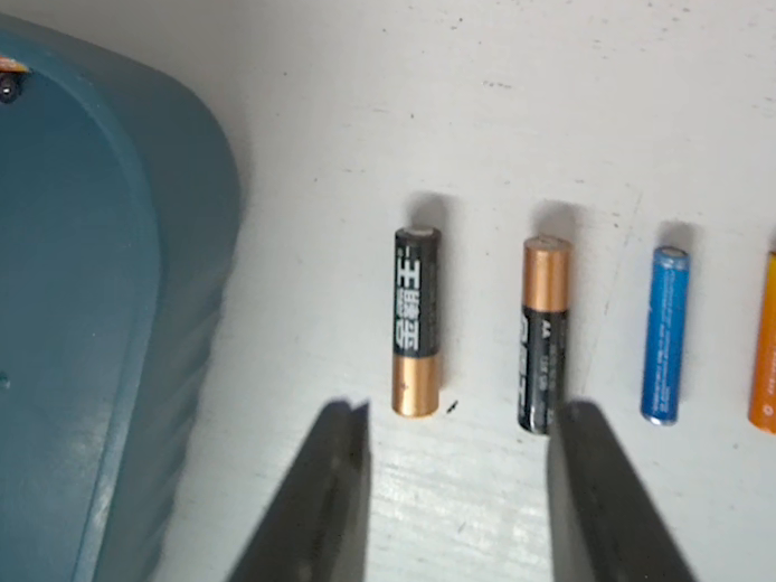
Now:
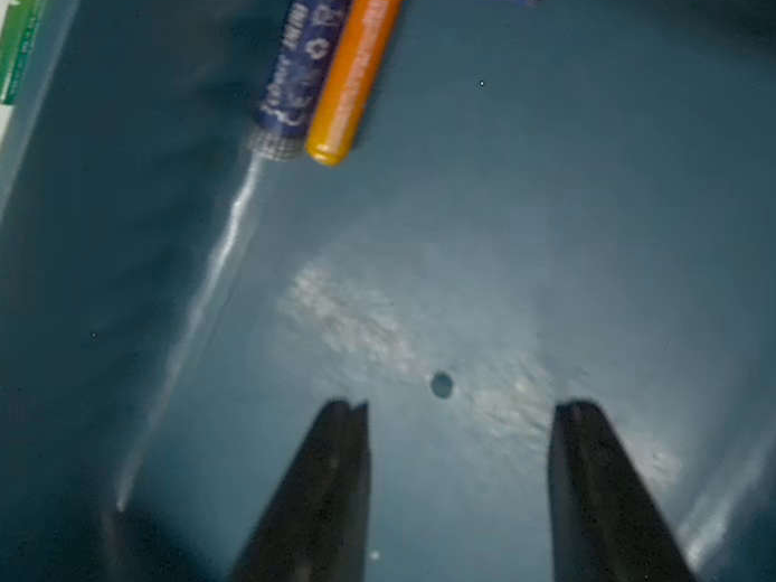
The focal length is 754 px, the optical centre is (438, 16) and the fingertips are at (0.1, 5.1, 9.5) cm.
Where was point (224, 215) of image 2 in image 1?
out of view
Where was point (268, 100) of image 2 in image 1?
out of view
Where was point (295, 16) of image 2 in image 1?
out of view
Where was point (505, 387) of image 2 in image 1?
[33, 373]
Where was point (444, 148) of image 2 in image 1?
out of view
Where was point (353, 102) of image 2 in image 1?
out of view
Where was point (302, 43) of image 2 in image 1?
out of view
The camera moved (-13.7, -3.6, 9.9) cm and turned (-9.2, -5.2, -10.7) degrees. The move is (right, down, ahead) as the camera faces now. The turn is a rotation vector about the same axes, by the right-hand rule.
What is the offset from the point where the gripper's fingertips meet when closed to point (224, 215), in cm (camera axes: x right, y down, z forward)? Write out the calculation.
Same point in image 1: out of view, so can't triangulate
Estimated depth: about 18.8 cm
Right of the camera: about -5.4 cm
Down from the camera: about 4.6 cm
From the fingertips = (right, down, depth) - fingertips = (-5.4, 4.6, 18.8) - (0.1, 5.1, 9.5) = (-5.5, -0.5, 9.3) cm
Would the fingertips close on that exact spot? no
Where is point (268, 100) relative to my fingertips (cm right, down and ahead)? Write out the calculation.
Same point in image 1: out of view, so can't triangulate
Estimated depth: about 17.5 cm
Right of the camera: about -3.9 cm
Down from the camera: about 1.8 cm
From the fingertips = (right, down, depth) - fingertips = (-3.9, 1.8, 17.5) - (0.1, 5.1, 9.5) = (-4.0, -3.3, 8.0) cm
Would the fingertips close on that exact spot? no
